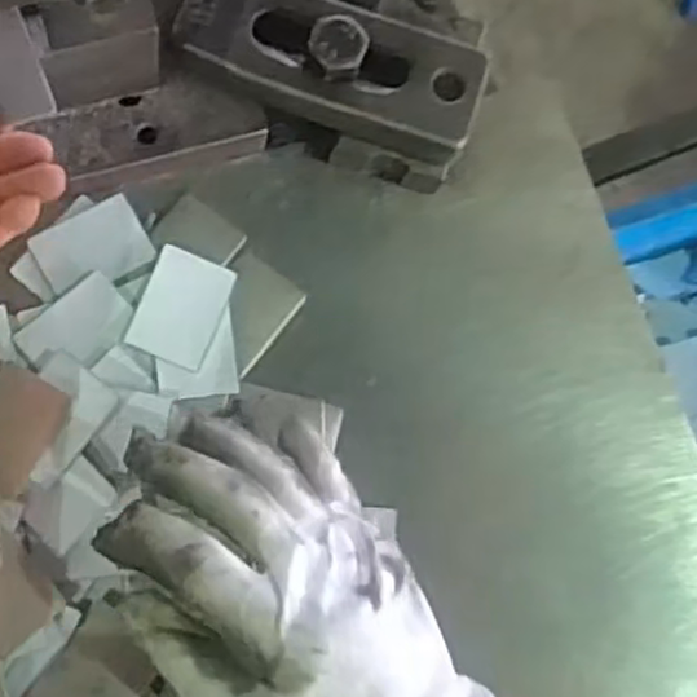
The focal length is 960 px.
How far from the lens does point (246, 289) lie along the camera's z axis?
0.416 metres

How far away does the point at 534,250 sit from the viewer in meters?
0.452

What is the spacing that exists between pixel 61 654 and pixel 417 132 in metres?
0.255

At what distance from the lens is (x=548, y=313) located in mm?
447

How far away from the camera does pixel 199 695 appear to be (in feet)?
0.982

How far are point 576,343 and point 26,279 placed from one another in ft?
0.792

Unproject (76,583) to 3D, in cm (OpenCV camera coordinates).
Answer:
(-10.8, 9.3, 37.0)

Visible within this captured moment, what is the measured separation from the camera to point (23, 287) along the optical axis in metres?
0.397

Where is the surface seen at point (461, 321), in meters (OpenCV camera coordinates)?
(0.047, -0.013, 0.441)

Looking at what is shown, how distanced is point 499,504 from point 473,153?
158 millimetres

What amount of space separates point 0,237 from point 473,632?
247 mm

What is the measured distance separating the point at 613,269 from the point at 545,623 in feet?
0.513

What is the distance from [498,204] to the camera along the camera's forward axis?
454 mm

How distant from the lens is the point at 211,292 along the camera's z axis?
0.412 metres

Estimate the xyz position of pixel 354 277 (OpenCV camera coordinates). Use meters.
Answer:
(0.001, -0.032, 0.434)

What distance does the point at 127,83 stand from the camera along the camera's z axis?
389mm

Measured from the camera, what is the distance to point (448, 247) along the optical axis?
446 millimetres

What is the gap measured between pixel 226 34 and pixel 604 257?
0.195 metres
